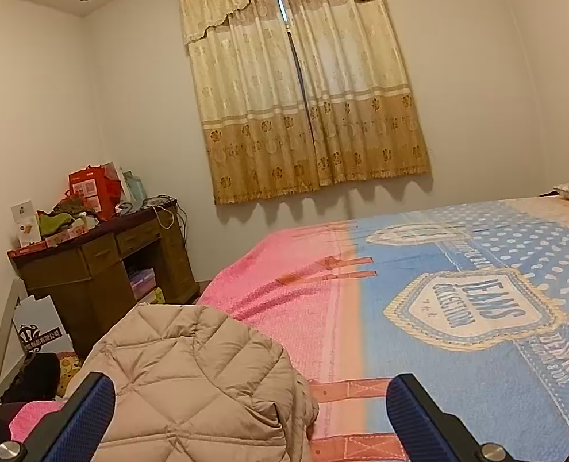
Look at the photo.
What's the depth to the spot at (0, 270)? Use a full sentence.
The estimated depth of the spot at (0, 270) from the camera is 141.7 cm.

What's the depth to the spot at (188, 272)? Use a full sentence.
The estimated depth of the spot at (188, 272) from the camera is 247.2 cm.

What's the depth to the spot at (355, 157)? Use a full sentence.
The estimated depth of the spot at (355, 157) from the camera is 219.8 cm.

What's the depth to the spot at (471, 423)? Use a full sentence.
The estimated depth of the spot at (471, 423) from the camera is 32.1 cm.

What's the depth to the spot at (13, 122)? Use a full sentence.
The estimated depth of the spot at (13, 122) from the camera is 161.4 cm.

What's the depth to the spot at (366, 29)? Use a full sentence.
The estimated depth of the spot at (366, 29) from the camera is 201.9 cm.

